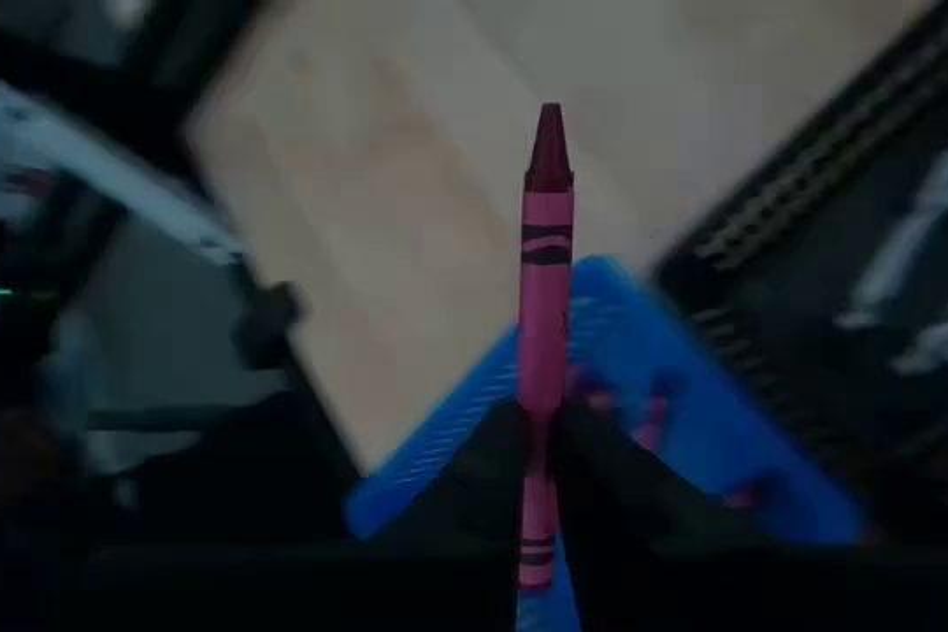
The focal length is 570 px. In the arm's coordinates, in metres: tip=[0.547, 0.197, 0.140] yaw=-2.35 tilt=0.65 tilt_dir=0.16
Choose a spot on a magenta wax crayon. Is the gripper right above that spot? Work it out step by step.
Magenta wax crayon: pixel (538, 301)
Where the gripper would land: (696, 369)
Offset right in the image ≈ 0.009 m (measured parallel to the ground, though from here the point appears left of the landing spot)
Offset up in the image ≈ 0.021 m
Image right, in the arm's axes = (cos(yaw), sin(yaw)) = (cos(-2.35), sin(-2.35)) = (-0.703, -0.711)
Image up, in the arm's axes = (-sin(yaw), cos(yaw)) = (0.711, -0.703)
Move = offset right · image right + offset up · image up = 0.009 · (-0.703, -0.711) + 0.021 · (0.711, -0.703) = (0.009, -0.021) m
Target = tip + move = (0.547, 0.197) + (0.009, -0.021) = (0.556, 0.176) m
Distance to move = √(0.009² + (-0.021)²) = 0.023 m
Lined up (within 0.02 m)? 0.023 ≥ 0.02, so no
